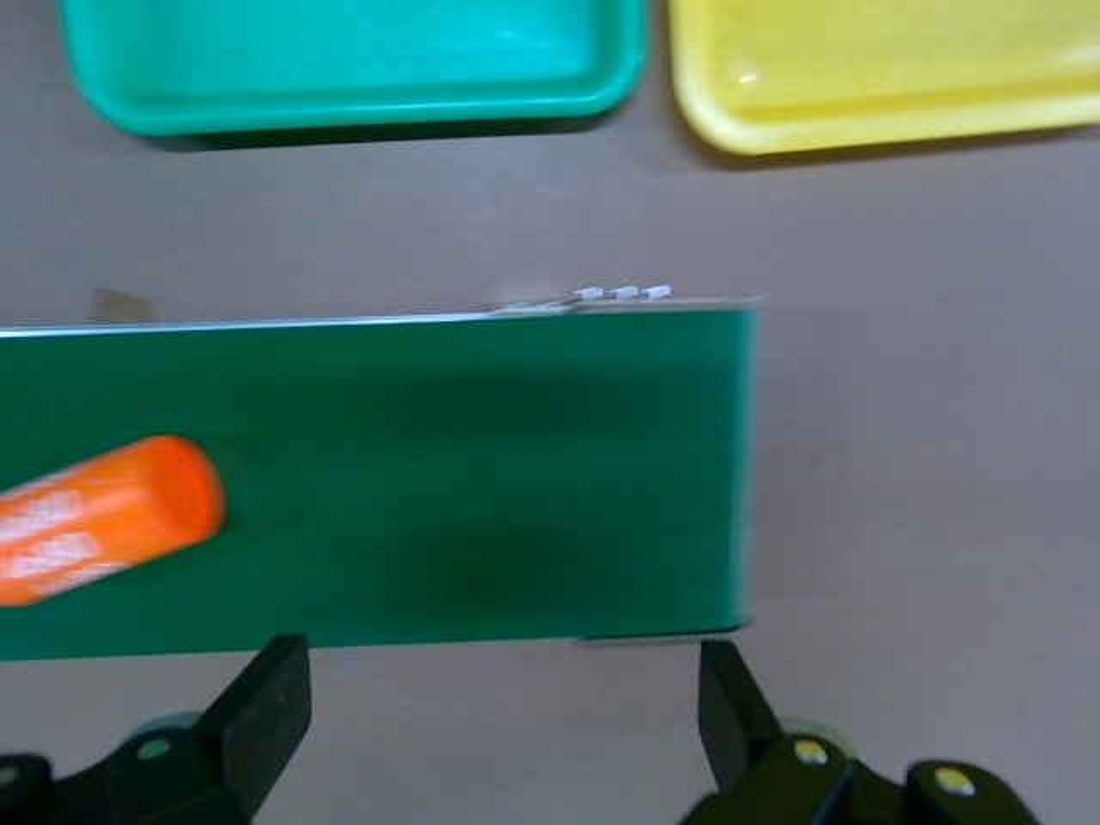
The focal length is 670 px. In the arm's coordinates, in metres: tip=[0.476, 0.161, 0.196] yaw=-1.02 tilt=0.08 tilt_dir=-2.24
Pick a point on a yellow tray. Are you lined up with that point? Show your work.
Yellow tray: pixel (793, 76)
Spot straight below the gripper: (518, 495)
Gap right in the picture ≈ 0.138 m
Gap up in the picture ≈ 0.190 m
Picture right, in the arm's axes = (cos(yaw), sin(yaw)) = (cos(-1.02), sin(-1.02)) = (0.523, -0.852)
Picture up, in the arm's axes = (-sin(yaw), cos(yaw)) = (0.852, 0.523)
Move = gap right × picture right + gap up × picture up = 0.138 × (0.523, -0.852) + 0.190 × (0.852, 0.523) = (0.234, -0.018) m
Target = tip + move = (0.476, 0.161) + (0.234, -0.018) = (0.710, 0.143) m
Length of the move = √(0.234² + (-0.018)²) = 0.235 m
Lined up (within 0.02 m)? 0.235 ≥ 0.02, so no
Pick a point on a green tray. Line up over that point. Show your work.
Green tray: pixel (456, 476)
Spot straight below the gripper: (518, 495)
Gap right in the picture ≈ -0.026 m
Gap up in the picture ≈ 0.009 m
Picture right, in the arm's axes = (cos(yaw), sin(yaw)) = (cos(-1.02), sin(-1.02)) = (0.523, -0.852)
Picture up, in the arm's axes = (-sin(yaw), cos(yaw)) = (0.852, 0.523)
Move = gap right × picture right + gap up × picture up = -0.026 × (0.523, -0.852) + 0.009 × (0.852, 0.523) = (-0.006, 0.027) m
Target = tip + move = (0.476, 0.161) + (-0.006, 0.027) = (0.470, 0.188) m
Length of the move = √((-0.006)² + 0.027²) = 0.028 m
Lined up before moving (within 0.02 m)? 0.028 ≥ 0.02, so no
